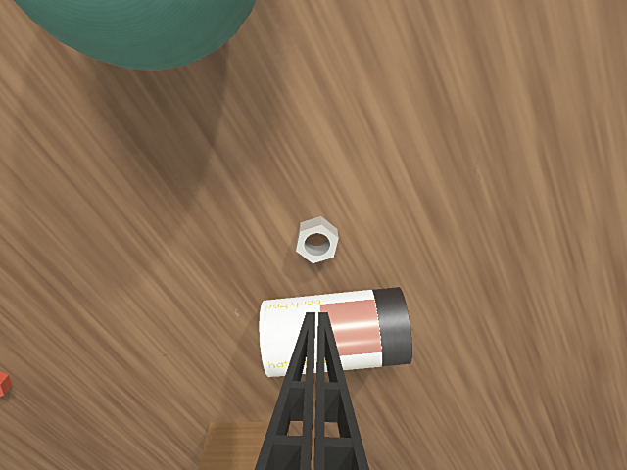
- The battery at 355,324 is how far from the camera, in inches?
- 6 inches
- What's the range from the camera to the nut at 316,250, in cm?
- 17 centimetres
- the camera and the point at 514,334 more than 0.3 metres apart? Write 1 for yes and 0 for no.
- 0
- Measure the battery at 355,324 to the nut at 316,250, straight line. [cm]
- 3 centimetres
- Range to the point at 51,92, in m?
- 0.15 metres
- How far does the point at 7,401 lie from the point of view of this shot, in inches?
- 9 inches
